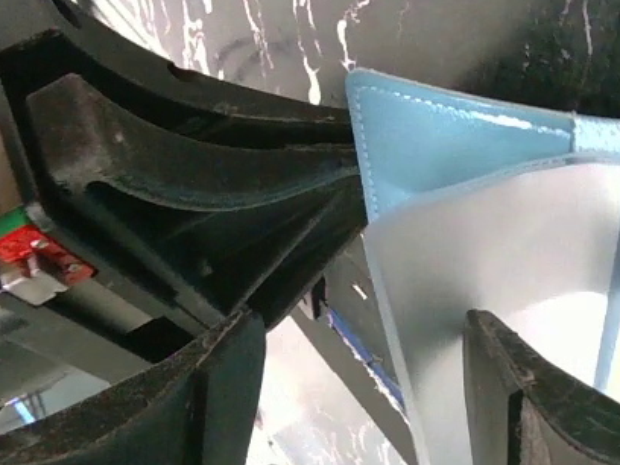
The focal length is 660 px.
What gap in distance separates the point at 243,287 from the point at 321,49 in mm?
109

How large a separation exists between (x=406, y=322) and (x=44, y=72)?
3.46 inches

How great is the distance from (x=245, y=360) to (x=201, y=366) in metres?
0.025

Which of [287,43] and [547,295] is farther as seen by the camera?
[287,43]

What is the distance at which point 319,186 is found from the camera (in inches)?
7.06

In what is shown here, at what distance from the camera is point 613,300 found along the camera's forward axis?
140 millimetres

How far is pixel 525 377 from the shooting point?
94mm

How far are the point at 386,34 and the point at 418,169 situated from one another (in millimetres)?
62

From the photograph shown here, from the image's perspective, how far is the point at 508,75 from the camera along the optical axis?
0.161 meters

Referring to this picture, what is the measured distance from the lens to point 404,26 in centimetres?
19.3

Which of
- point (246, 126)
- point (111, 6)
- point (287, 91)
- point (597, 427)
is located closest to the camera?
point (597, 427)

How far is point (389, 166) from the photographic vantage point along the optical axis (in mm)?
167

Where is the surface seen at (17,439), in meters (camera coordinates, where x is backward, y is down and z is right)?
(-0.079, 0.024, -0.033)

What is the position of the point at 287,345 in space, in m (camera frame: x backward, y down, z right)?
(-0.509, 0.087, -0.015)

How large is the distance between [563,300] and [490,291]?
1.8 centimetres

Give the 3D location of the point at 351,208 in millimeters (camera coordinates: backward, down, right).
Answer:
(-196, -7, 13)

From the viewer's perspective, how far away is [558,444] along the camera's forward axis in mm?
67

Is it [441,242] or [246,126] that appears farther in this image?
[246,126]

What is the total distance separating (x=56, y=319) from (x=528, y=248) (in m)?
0.096

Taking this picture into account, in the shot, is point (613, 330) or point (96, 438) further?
point (613, 330)

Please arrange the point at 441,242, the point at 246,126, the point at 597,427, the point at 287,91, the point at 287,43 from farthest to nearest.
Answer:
the point at 287,91 → the point at 287,43 → the point at 246,126 → the point at 441,242 → the point at 597,427

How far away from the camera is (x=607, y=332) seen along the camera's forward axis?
145mm

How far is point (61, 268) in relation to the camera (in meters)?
0.123
